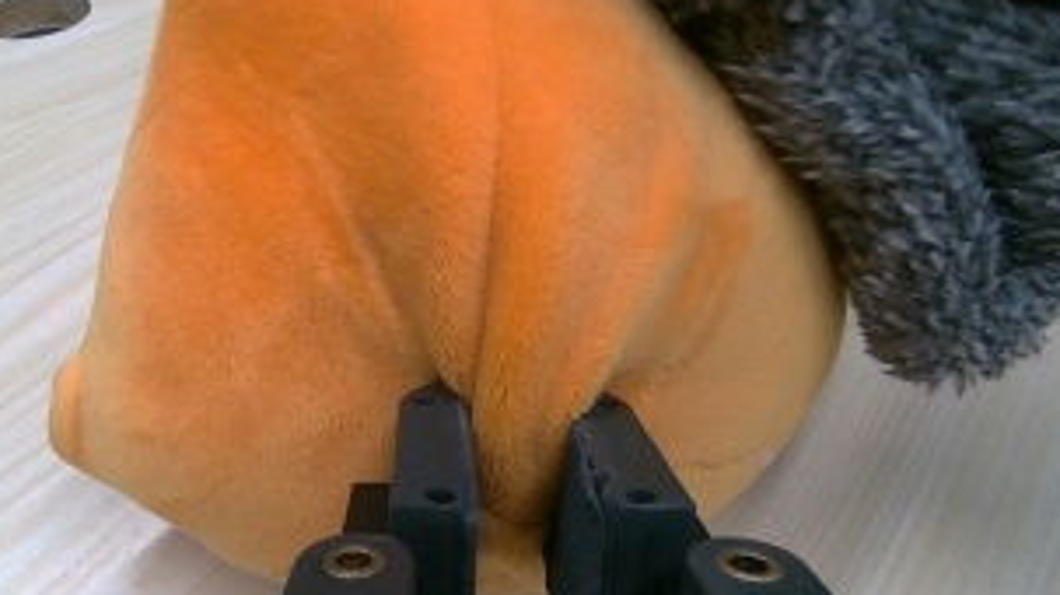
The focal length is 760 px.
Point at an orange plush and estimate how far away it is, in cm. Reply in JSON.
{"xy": [456, 190], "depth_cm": 10.2}
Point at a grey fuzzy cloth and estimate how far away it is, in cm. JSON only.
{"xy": [967, 113], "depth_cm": 11.3}
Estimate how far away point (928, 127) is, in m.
0.111
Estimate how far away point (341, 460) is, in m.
0.101
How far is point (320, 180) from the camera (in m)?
0.107
